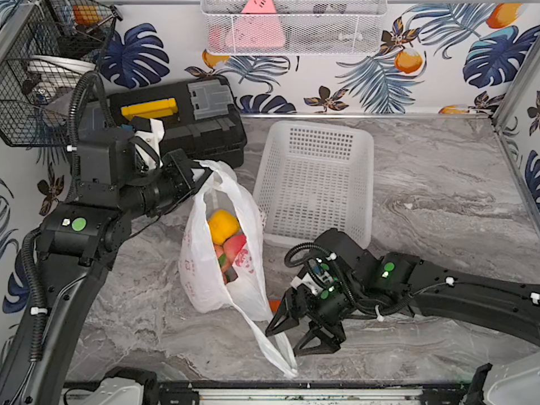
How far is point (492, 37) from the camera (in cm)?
107.0
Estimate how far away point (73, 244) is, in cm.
45.8
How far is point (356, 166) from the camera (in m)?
1.11
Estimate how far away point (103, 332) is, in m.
0.85
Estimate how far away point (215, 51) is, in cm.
93.5
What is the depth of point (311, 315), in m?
0.66
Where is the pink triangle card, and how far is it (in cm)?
(256, 28), 88.3 cm
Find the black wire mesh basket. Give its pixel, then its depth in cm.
(40, 70), 80.4 cm
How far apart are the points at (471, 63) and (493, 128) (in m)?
0.23
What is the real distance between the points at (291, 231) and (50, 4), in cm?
75.2
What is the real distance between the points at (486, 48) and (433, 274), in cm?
76.6
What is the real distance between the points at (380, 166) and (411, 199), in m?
0.12
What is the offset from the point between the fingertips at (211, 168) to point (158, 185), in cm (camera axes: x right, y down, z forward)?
-5.6, 2.1, -11.4
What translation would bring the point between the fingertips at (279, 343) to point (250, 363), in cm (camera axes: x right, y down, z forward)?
-5.7, 8.2, 9.8
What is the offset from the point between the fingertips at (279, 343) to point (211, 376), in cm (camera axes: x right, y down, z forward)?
-13.1, 9.9, 8.5
